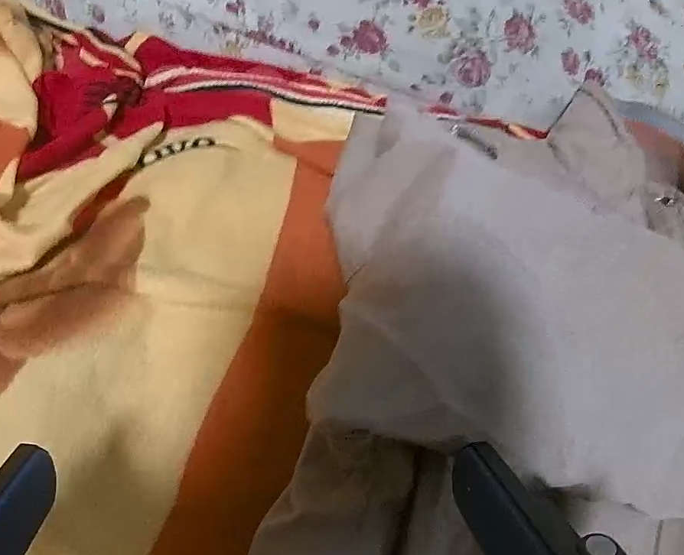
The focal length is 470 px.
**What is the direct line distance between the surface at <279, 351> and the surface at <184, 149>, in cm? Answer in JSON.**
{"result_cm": 13.8}

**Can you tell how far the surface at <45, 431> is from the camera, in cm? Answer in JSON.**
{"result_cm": 12.4}

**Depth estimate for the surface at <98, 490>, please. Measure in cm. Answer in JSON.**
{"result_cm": 11.9}

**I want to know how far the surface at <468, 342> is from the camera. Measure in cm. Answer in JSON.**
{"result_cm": 12.2}

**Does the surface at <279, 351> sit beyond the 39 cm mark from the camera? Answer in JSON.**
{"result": false}

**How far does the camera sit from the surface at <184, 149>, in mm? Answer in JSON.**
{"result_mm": 243}

